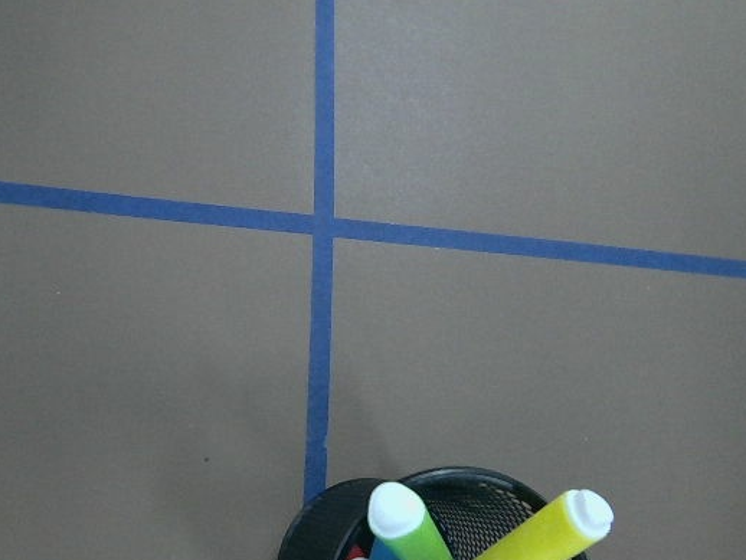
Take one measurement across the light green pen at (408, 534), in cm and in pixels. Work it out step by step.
Physical size ~ 1.4 cm
Edge pixels: (388, 546), (432, 521)
Size in pixels = sqrt((432 - 388)**2 + (546 - 521)**2) = 51 px
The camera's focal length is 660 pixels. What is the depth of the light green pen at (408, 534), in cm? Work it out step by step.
Depth = focal length * physical size / size in pixels = 660 * 1.4 / 51 = 18.1 cm
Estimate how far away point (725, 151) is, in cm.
37.5
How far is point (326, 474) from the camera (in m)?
0.298
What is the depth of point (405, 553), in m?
0.197
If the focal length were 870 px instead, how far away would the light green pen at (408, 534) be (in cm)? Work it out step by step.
Depth = focal length * physical size / size in pixels = 870 * 1.4 / 51 = 23.9 cm
